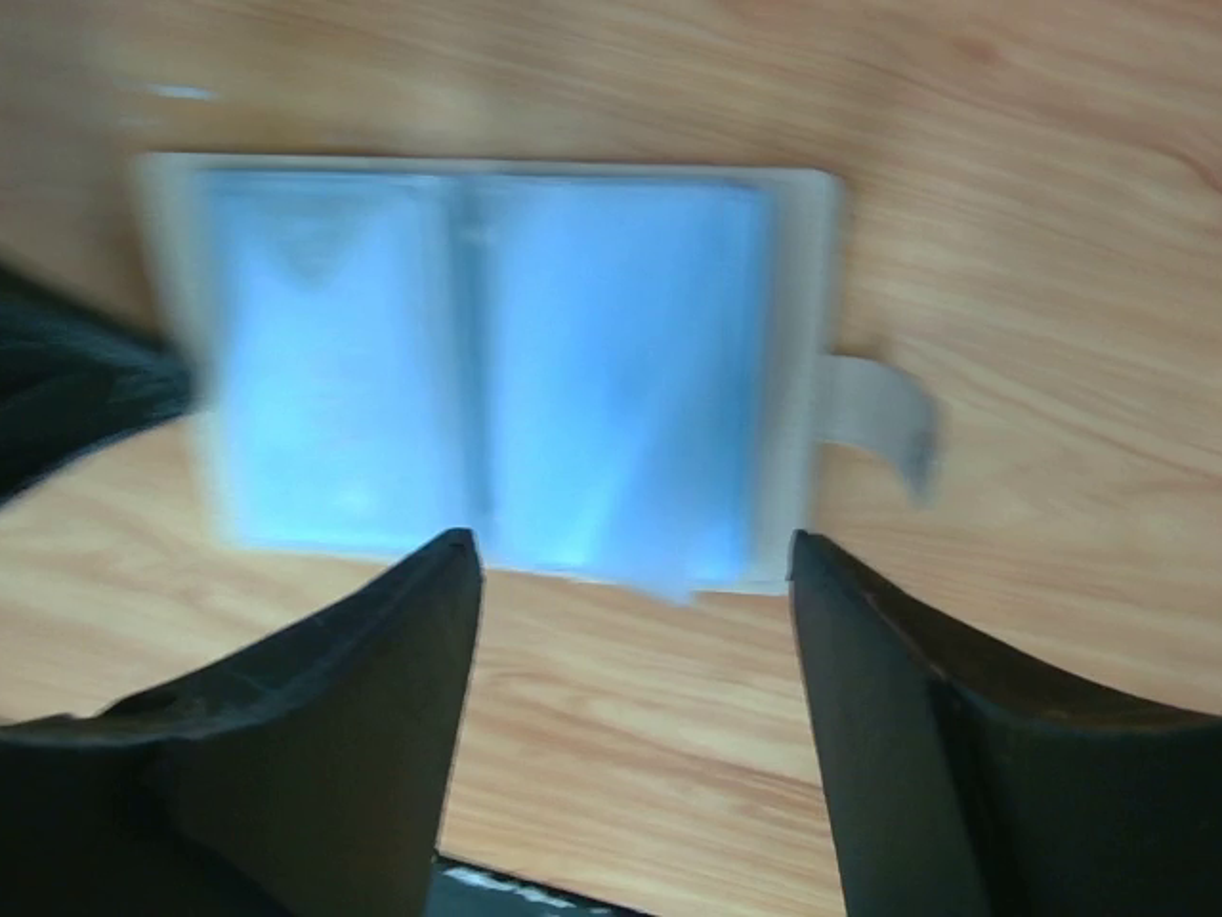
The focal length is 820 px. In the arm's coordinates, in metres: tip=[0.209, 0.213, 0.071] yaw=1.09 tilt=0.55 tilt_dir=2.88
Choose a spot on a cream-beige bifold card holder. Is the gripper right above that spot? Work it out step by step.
Cream-beige bifold card holder: pixel (503, 344)
Spot straight below the gripper: (645, 453)
Error right in the picture ≈ -0.034 m
Error up in the picture ≈ 0.026 m
Picture right, in the arm's axes = (cos(yaw), sin(yaw)) = (cos(1.09), sin(1.09)) = (0.462, 0.887)
Picture up, in the arm's axes = (-sin(yaw), cos(yaw)) = (-0.887, 0.462)
Move = error right · picture right + error up · picture up = -0.034 · (0.462, 0.887) + 0.026 · (-0.887, 0.462) = (-0.039, -0.018) m
Goal = tip + move = (0.209, 0.213) + (-0.039, -0.018) = (0.170, 0.195) m
Distance to move = √((-0.039)² + (-0.018)²) = 0.043 m
Lined up (within 0.02 m)? 0.043 ≥ 0.02, so no
